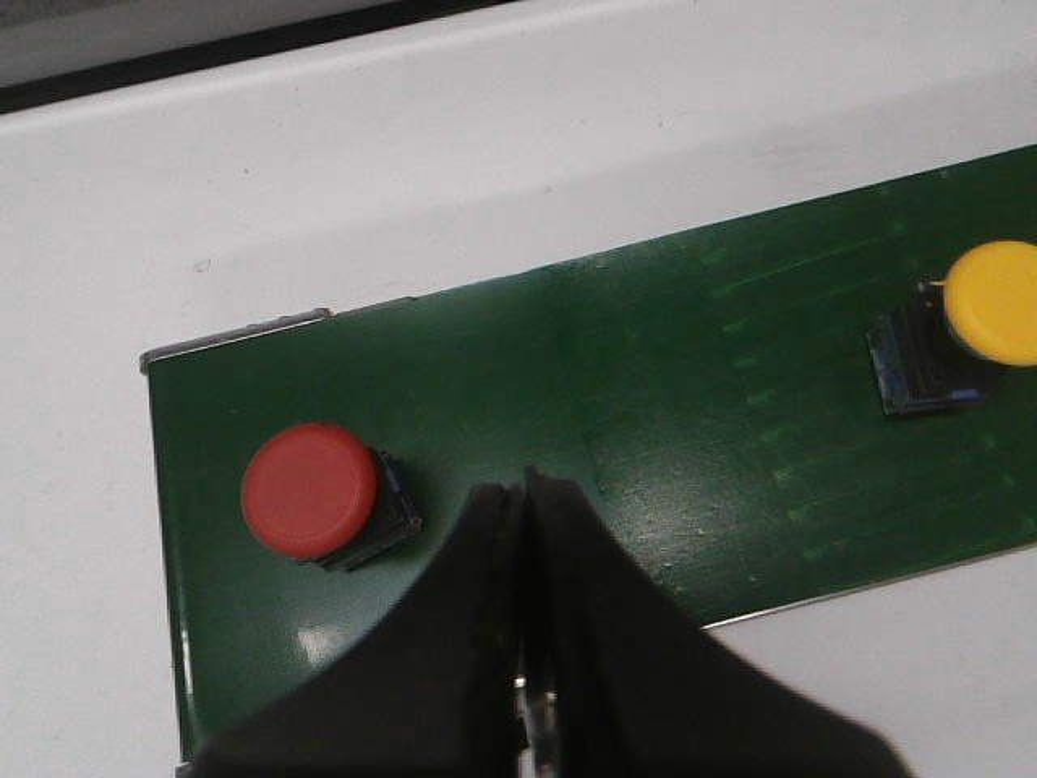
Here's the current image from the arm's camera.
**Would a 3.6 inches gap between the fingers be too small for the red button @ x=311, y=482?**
No

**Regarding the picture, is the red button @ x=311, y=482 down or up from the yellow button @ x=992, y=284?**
Down

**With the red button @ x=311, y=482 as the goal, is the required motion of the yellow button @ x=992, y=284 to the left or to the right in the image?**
Left

